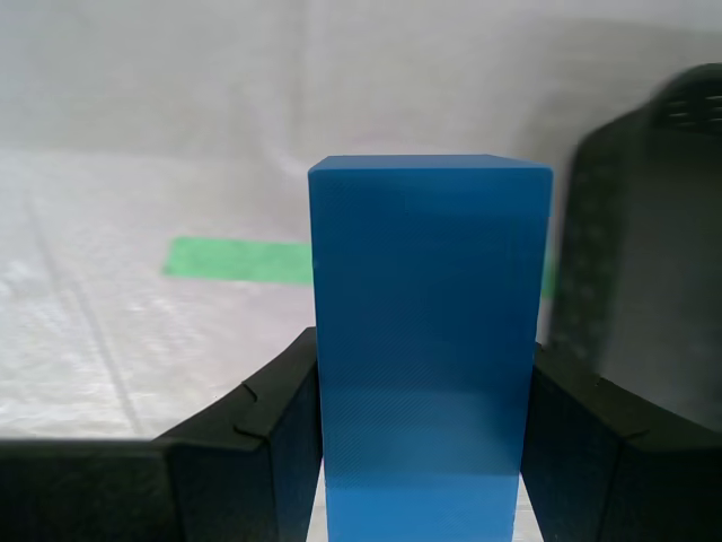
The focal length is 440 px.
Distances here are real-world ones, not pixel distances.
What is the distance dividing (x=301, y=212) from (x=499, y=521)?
152mm

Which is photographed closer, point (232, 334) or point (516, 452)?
point (516, 452)

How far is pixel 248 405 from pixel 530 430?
0.052 m

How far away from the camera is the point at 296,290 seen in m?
0.210

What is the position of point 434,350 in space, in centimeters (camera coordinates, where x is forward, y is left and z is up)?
(7.9, -1.1, -1.3)

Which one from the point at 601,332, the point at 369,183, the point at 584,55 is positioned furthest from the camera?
the point at 584,55

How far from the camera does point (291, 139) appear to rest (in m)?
0.201

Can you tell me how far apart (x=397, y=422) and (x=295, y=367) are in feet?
0.072

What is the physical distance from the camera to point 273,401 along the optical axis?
68mm

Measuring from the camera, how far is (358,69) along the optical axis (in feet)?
0.650

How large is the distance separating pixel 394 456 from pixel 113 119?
0.642ft

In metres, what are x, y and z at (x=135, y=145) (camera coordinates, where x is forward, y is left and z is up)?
(0.199, 0.107, 0.060)

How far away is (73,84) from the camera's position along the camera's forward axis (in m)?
0.195

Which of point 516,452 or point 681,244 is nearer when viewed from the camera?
point 516,452

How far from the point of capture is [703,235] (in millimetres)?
212

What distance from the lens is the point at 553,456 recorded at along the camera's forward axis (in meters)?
0.075

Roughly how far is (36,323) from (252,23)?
0.172 metres

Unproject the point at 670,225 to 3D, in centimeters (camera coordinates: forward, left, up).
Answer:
(21.1, -14.4, 2.5)

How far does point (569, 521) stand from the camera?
71mm

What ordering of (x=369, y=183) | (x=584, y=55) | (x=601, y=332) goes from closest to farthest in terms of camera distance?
1. (x=369, y=183)
2. (x=601, y=332)
3. (x=584, y=55)

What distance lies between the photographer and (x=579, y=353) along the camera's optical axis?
0.177m

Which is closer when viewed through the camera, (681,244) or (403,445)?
(403,445)

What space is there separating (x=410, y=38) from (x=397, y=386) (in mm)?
173
